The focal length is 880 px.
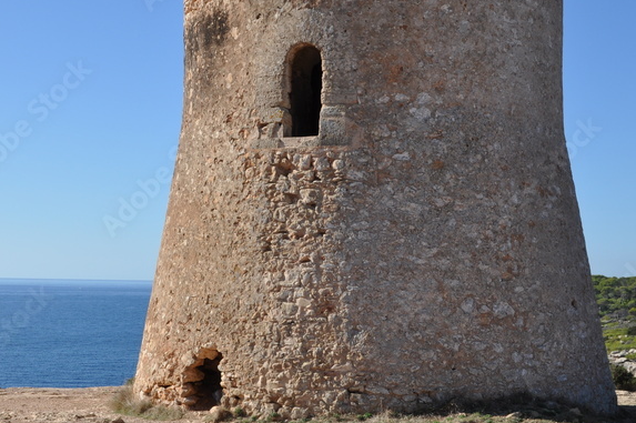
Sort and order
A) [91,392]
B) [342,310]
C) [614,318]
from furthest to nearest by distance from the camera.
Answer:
[614,318], [91,392], [342,310]

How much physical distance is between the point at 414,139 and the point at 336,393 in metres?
2.92

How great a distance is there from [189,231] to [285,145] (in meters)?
1.67

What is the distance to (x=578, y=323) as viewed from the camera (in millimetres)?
10513

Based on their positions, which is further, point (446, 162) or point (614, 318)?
point (614, 318)

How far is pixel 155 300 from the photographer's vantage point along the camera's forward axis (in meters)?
11.2

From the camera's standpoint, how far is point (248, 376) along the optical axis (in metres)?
9.71

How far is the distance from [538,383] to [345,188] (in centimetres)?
301

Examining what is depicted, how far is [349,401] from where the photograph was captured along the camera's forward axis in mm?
9347

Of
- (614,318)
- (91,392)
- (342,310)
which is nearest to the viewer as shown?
(342,310)

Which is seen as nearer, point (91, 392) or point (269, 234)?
point (269, 234)

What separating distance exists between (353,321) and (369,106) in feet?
7.96

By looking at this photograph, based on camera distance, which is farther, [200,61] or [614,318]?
[614,318]

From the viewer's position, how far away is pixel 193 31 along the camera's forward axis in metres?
11.2

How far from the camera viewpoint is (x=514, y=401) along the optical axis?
31.4ft

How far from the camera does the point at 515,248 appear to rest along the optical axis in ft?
33.0

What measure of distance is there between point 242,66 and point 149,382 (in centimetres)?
403

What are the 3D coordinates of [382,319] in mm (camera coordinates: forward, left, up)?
(9458, -681, -1142)

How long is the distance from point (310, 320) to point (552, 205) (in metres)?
3.28

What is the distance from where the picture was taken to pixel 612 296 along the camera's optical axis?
39.5 metres

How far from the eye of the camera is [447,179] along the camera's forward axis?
989 centimetres

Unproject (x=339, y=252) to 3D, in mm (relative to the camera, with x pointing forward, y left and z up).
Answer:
(9616, -226, -444)

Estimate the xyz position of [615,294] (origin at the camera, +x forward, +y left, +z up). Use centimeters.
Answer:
(4070, -1344, -373)
